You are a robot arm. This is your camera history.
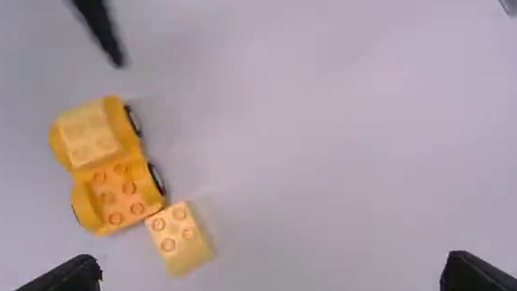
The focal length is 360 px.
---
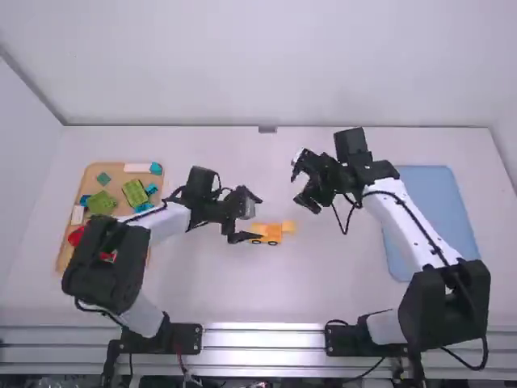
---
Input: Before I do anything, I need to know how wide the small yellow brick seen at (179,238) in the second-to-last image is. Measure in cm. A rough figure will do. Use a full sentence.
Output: In reality, the small yellow brick seen at (179,238) in the second-to-last image is 3 cm wide.
